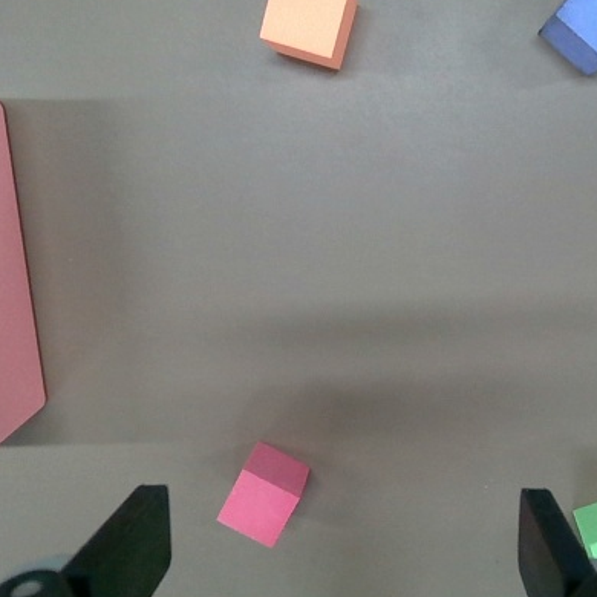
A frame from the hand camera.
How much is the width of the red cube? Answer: about 6.0 cm
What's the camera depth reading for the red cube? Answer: about 54.3 cm
